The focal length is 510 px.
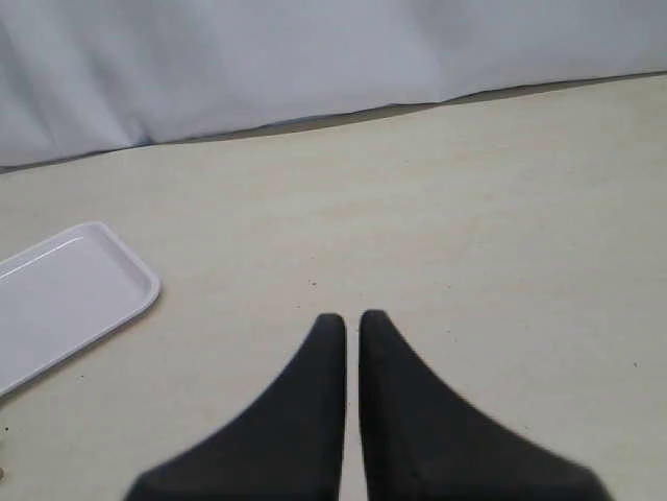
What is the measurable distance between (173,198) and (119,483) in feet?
1.122

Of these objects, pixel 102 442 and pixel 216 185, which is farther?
pixel 216 185

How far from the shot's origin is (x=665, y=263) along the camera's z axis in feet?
1.216

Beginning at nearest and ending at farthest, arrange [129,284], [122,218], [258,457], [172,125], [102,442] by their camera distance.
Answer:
[258,457] < [102,442] < [129,284] < [122,218] < [172,125]

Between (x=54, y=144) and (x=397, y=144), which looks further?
(x=54, y=144)

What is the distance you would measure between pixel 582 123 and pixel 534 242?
219 mm

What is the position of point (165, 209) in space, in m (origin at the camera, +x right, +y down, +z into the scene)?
(-0.185, -0.023, 0.571)

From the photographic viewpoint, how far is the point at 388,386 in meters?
0.082

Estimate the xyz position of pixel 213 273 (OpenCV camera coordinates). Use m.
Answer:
(-0.106, 0.039, 0.458)

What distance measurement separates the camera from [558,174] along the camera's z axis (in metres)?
0.488

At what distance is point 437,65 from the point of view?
2.096 feet

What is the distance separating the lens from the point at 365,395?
0.101 meters

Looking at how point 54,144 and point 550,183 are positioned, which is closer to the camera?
point 550,183

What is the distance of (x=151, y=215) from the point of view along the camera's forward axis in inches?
22.27

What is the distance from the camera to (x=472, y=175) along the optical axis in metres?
0.514

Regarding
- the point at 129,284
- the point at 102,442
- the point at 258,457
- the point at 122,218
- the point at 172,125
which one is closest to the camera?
the point at 258,457

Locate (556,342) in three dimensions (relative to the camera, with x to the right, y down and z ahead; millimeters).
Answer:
(143, 72, 332)

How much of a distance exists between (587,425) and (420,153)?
1.142 feet

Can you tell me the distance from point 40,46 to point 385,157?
1.478ft

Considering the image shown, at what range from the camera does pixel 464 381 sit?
320 millimetres

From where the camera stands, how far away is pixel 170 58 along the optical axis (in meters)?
0.648

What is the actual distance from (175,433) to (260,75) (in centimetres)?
45.7

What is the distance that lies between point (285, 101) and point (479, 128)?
249mm
